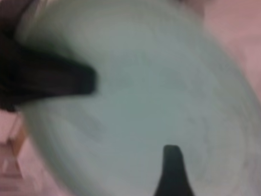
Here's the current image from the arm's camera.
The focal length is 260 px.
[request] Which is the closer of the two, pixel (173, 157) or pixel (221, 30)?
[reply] Pixel (173, 157).
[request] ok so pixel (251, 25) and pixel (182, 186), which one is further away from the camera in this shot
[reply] Pixel (251, 25).
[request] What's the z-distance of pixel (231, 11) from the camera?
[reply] 32 cm.
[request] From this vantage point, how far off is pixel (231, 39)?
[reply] 31 cm.
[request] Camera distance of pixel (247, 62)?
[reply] 29 cm.
